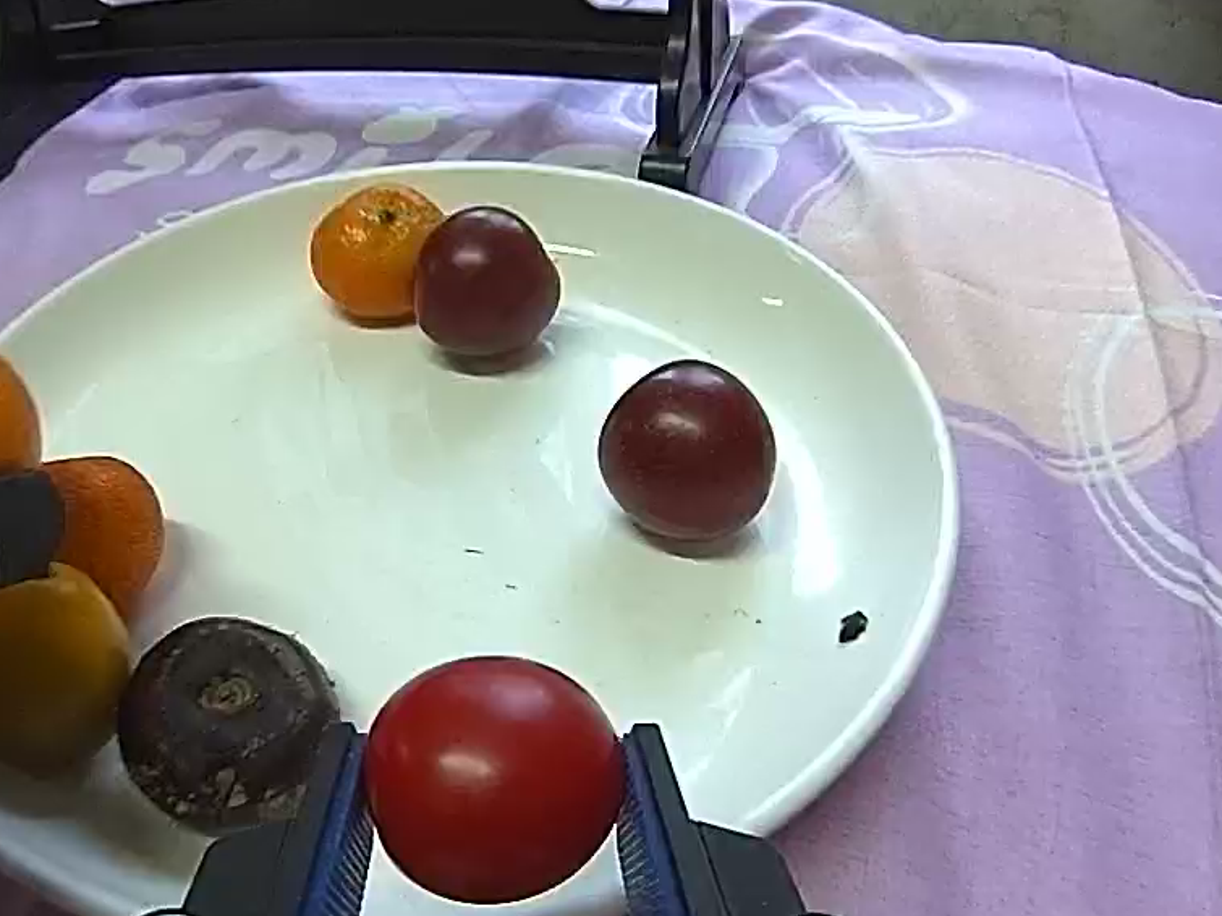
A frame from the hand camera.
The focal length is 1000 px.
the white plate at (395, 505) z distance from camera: 9.6 in
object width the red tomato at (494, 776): 1.2 in
